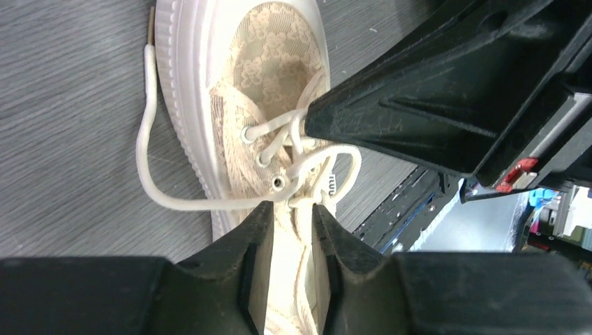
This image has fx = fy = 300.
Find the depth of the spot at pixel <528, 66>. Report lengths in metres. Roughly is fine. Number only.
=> 0.11
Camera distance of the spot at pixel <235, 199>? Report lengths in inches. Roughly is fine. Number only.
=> 6
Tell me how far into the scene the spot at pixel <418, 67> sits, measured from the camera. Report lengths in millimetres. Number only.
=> 113
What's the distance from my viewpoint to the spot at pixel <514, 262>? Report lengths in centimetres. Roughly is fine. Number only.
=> 3
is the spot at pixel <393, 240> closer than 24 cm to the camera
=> No.
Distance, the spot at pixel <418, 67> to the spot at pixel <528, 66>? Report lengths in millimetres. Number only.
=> 38
